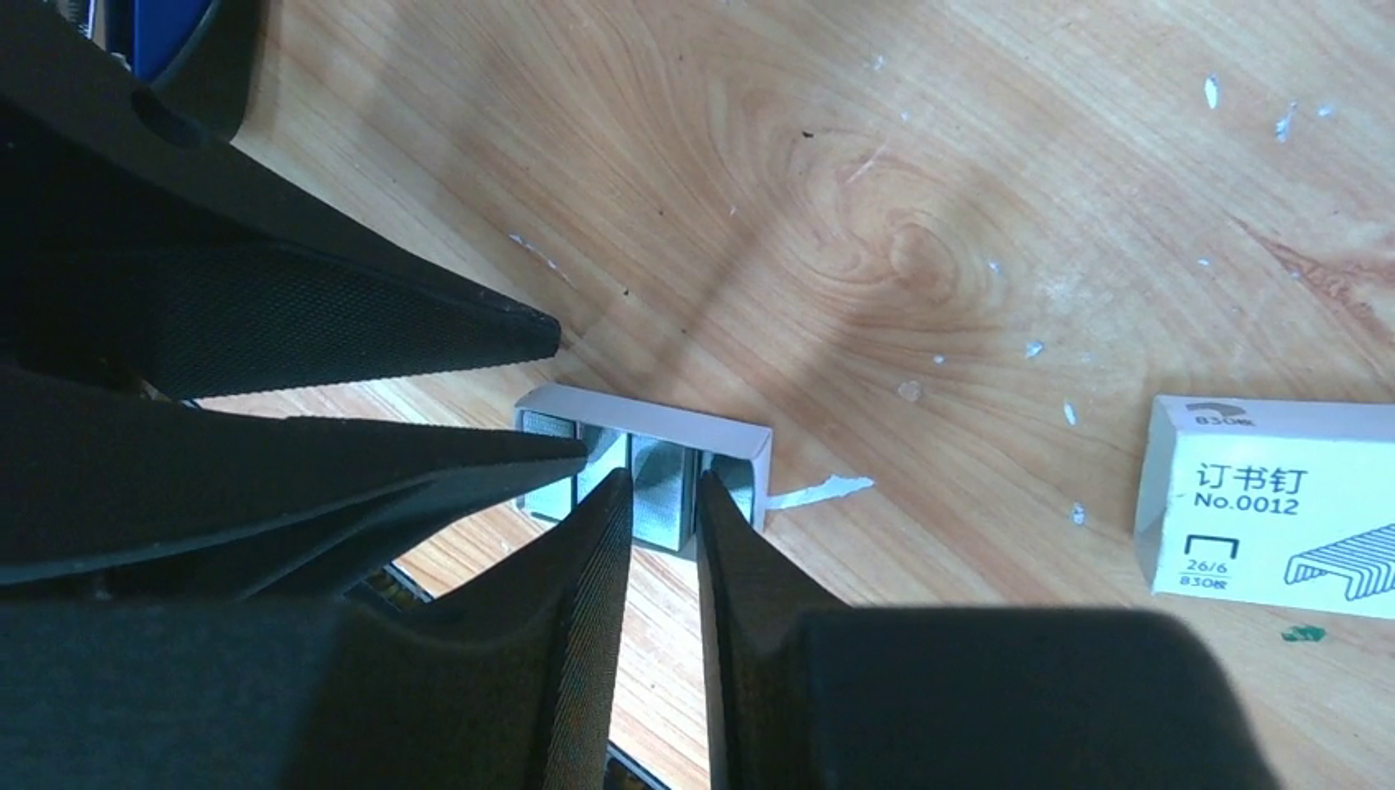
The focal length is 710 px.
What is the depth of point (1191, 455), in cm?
10.8
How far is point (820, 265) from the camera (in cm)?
13.3
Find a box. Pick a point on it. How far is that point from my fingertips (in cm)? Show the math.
Where the fingertips would meet: pixel (662, 484), depth ≈ 14.9 cm
Box: pixel (1265, 489), depth ≈ 10.6 cm
Forward = object depth − fingertip depth = 10.6 − 14.9 = -4.3 cm
Right of the fingertips ≈ 9.3 cm
Down from the fingertips ≈ -0.5 cm
Total distance = √(forward² + right² + down²) = √((-4.3)² + 9.3² + (-0.5)²) = 10.3 cm
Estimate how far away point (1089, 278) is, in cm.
11.8
